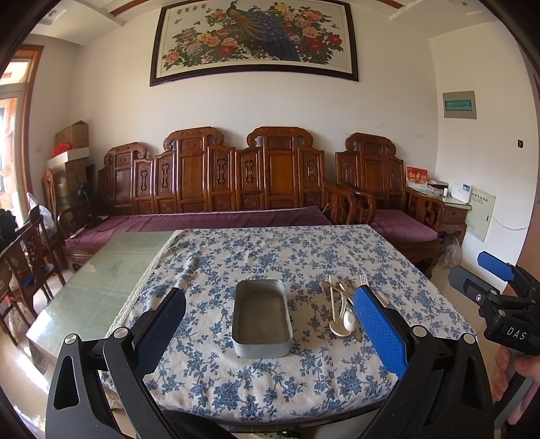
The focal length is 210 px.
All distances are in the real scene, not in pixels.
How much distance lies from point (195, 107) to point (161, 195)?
785 millimetres

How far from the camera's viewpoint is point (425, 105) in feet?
4.605

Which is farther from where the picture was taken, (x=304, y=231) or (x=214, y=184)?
(x=214, y=184)

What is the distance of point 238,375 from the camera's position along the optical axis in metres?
0.329

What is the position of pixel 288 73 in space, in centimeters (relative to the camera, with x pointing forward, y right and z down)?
(134.0, 14.9, -127.6)

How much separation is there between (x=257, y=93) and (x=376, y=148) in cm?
110.6

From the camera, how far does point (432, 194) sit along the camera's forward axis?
1.433m

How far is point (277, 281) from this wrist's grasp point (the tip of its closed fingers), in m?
0.417

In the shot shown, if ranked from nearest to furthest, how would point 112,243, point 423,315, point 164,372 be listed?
1. point 164,372
2. point 423,315
3. point 112,243

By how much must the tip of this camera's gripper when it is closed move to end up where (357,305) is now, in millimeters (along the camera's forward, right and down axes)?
(-21, 52, 10)

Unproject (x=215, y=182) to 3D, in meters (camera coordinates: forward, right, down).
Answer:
(1.556, -0.427, -0.372)

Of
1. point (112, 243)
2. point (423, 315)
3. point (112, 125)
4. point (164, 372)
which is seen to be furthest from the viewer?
point (112, 125)

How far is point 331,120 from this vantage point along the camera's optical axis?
1503mm

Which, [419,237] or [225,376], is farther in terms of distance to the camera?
[419,237]

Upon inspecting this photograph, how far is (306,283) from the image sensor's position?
60.4 centimetres

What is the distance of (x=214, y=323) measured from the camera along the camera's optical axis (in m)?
0.454

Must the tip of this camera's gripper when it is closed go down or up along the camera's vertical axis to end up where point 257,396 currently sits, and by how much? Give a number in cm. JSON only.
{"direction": "down", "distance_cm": 26.6}

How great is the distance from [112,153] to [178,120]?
0.741 m

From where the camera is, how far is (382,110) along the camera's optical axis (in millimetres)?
1456

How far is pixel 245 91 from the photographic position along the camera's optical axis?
1.390 metres

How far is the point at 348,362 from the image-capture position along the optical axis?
1.134ft

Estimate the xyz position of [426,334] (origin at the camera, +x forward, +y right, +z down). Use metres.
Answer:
(0.061, 0.066, 0.044)

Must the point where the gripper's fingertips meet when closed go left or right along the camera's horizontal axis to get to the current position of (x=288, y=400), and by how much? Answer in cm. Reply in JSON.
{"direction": "right", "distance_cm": 3.4}

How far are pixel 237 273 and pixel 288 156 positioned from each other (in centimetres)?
117.1

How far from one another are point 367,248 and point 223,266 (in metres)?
0.574

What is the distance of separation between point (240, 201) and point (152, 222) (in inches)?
27.50

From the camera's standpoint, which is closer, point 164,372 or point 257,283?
point 164,372
